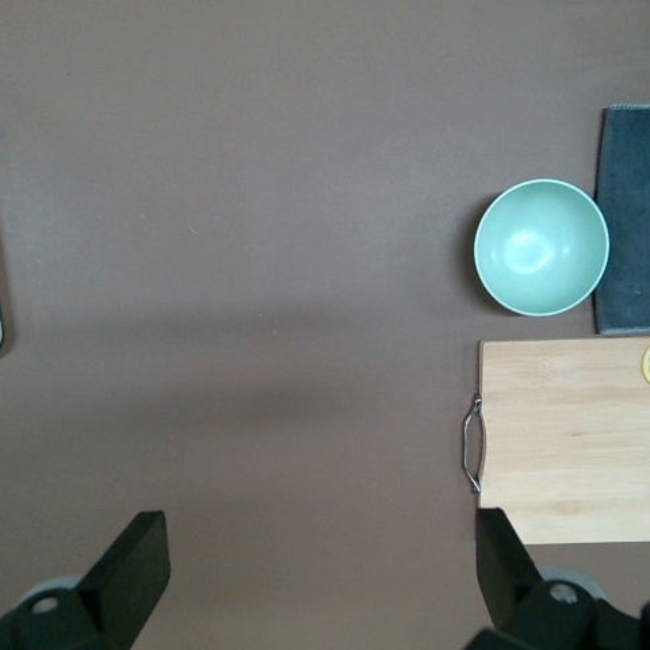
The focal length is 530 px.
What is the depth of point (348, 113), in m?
0.545
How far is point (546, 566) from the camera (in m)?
0.602
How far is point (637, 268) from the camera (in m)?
0.565
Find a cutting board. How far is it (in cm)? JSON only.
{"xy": [588, 452], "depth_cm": 58.3}
